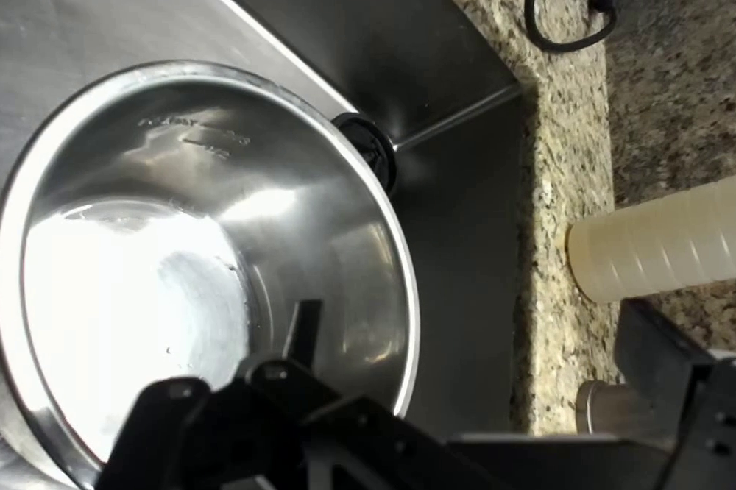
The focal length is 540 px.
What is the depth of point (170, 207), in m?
0.328
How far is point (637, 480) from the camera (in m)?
0.087
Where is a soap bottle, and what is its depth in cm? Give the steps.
Location: (702, 224)
Opposite edges: (700, 186), (727, 279)
Span in the image = √((727 - 700)² + (279 - 186)²) = 97 px
Real span ≈ 5.8 cm
Distance = focal length × real span / span in the image = 540 × 5.8 / 97 = 32.3 cm
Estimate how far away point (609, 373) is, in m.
0.374
